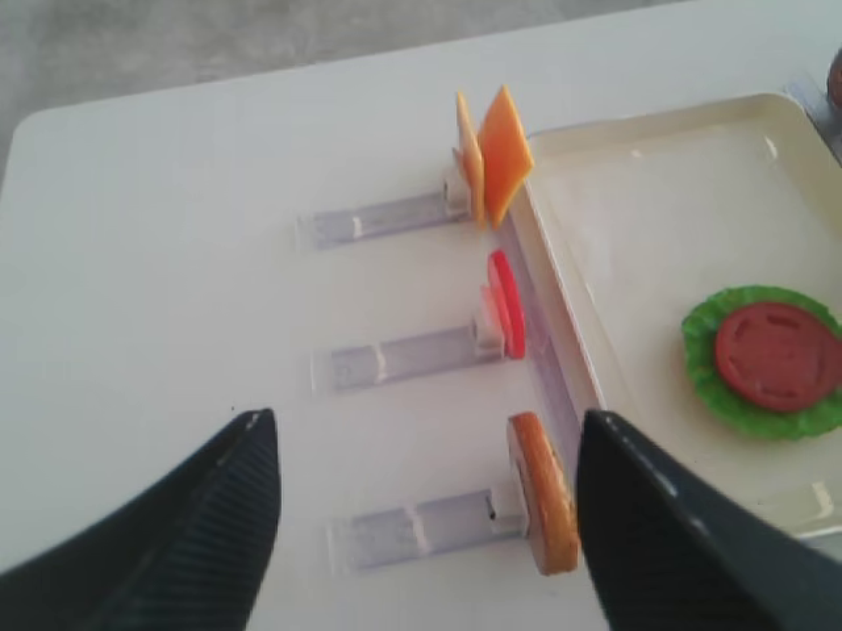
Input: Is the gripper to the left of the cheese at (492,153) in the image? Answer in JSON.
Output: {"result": true}
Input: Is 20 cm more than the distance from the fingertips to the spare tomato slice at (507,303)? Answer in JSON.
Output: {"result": false}
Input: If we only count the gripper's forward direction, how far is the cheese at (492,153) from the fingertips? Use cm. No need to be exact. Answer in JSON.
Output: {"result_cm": 42}
